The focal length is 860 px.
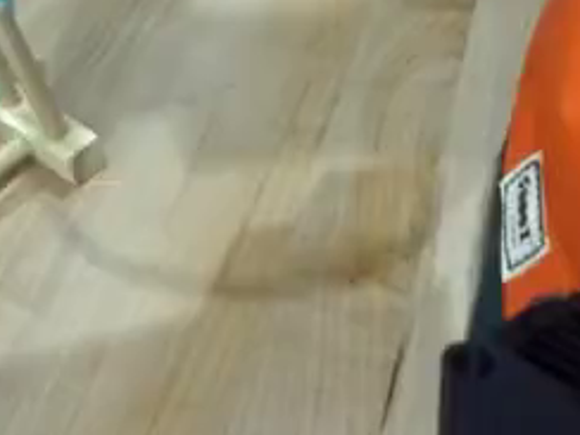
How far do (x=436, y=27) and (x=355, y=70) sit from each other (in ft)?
0.14

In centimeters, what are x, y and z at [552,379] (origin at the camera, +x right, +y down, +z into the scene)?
(4.2, 2.6, 13.3)

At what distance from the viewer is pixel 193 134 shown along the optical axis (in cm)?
34.1

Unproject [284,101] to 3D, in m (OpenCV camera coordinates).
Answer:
(-0.001, -0.046, 0.348)

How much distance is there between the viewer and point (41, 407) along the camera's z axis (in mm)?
275

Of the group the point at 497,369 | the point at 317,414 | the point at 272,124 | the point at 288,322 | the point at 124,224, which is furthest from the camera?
the point at 272,124

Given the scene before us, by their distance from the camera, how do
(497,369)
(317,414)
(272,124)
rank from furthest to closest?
(272,124) → (317,414) → (497,369)

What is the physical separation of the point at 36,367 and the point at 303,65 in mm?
157

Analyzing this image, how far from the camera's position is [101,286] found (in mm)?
301

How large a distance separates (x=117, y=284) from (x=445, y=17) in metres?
0.18

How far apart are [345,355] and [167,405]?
0.06 m

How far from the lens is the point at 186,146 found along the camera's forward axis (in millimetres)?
337

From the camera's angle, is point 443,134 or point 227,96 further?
point 227,96

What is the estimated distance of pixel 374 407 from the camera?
10.34 inches

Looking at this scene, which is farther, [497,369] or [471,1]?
[471,1]

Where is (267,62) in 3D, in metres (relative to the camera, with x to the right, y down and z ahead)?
(-0.008, -0.063, 0.362)

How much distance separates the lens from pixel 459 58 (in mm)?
354

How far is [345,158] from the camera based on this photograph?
0.33 m

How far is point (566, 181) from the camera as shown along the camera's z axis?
21.7 cm

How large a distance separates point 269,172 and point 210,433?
0.10m

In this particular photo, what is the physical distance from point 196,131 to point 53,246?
6.8 cm

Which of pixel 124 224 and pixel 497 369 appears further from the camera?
pixel 124 224

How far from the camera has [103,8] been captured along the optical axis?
39.2 cm
